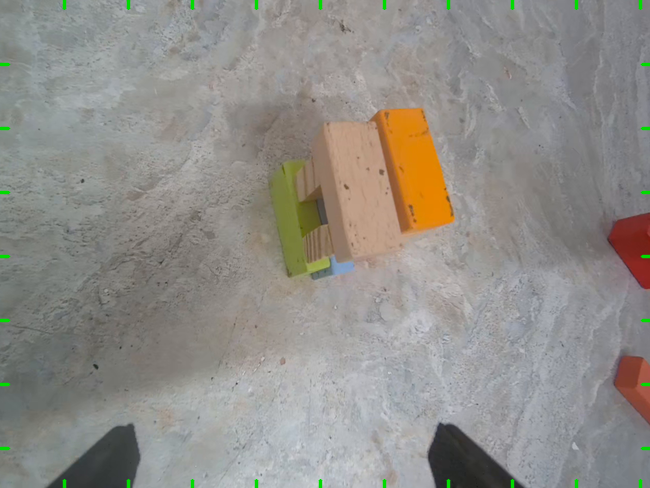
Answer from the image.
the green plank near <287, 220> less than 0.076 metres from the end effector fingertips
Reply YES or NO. NO
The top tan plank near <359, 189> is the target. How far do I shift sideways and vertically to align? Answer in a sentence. Go 0.036 metres to the right and 0.038 metres up.
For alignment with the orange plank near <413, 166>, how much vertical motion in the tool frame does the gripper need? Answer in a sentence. Moving 0.043 metres up aligns it.
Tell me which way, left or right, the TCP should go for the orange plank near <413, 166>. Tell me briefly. From what I can see, right.
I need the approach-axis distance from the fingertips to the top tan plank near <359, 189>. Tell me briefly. About 0.089 metres.
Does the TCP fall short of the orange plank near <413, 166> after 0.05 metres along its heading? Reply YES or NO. YES
